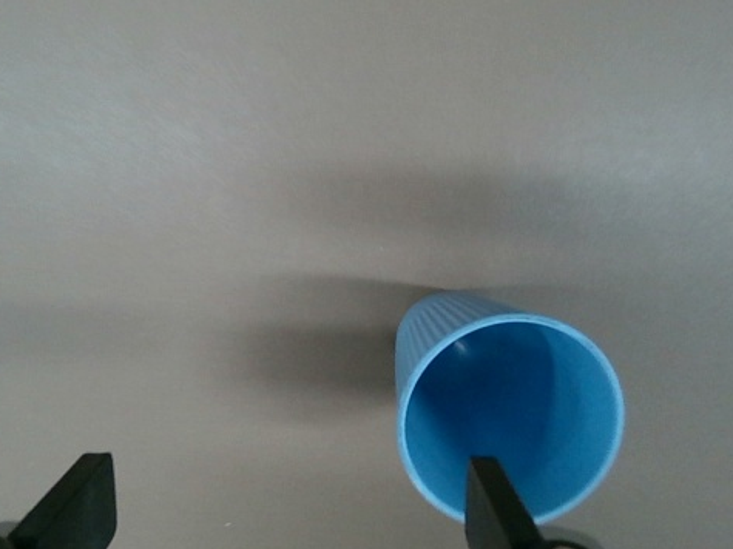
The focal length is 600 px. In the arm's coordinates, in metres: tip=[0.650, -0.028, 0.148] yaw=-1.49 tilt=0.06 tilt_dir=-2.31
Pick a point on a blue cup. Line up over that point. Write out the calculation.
Blue cup: at (505, 383)
Going straight down, the gripper lands at: (296, 350)
Offset right in the picture ≈ 0.102 m
Offset up in the picture ≈ -0.014 m
Picture right, in the arm's axes = (cos(yaw), sin(yaw)) = (cos(-1.49), sin(-1.49)) = (0.081, -0.997)
Picture up, in the arm's axes = (-sin(yaw), cos(yaw)) = (0.997, 0.081)
Move = offset right * picture right + offset up * picture up = 0.102 * (0.081, -0.997) + (-0.014) * (0.997, 0.081) = (-0.006, -0.103) m
New position = tip + move = (0.650, -0.028) + (-0.006, -0.103) = (0.644, -0.131) m
Length of the move = sqrt((-0.006)^2 + (-0.103)^2) = 0.103 m
Lined up to begin with (within 0.02 m)? 0.103 >= 0.02, so no
